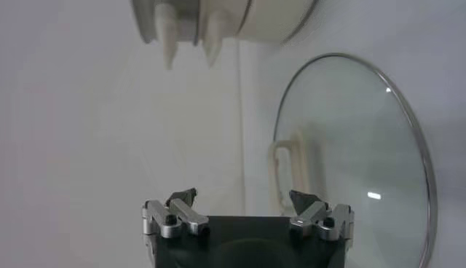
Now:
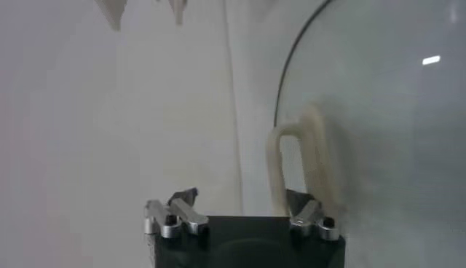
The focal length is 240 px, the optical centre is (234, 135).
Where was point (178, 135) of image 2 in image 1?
[193, 141]
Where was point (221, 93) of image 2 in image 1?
[231, 108]
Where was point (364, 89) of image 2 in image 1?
[333, 121]
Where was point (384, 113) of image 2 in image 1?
[343, 137]
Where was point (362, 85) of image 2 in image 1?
[332, 118]
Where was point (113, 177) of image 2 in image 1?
[137, 174]
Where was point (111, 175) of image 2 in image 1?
[135, 172]
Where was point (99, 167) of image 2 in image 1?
[126, 165]
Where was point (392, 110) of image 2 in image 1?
[347, 136]
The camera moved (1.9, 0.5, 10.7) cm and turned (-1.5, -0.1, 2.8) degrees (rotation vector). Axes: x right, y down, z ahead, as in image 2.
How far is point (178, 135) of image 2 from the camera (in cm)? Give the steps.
In image 1: (193, 141)
Lens distortion: small
Corrected for the turn = (193, 141) rotated by (1.5, 0.1, -2.8) degrees = (194, 137)
Shift in x = 194 - 178 = 16 px
Pixels from centre = 194 - 234 = -40 px
Depth = (focal length * move right - pixels from centre * move ahead) / shift = (240 * 1.9 - (-40) * 10.7) / 16 = (456 - (-428)) / 16 = 884 / 16 = 55.2 cm
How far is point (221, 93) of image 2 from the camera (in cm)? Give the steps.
In image 1: (231, 108)
Lens distortion: small
Corrected for the turn = (231, 108) rotated by (1.5, 0.1, -2.8) degrees = (230, 102)
Shift in x = 230 - 221 = 9 px, too small to triangulate
Estimated depth: about 57.2 cm
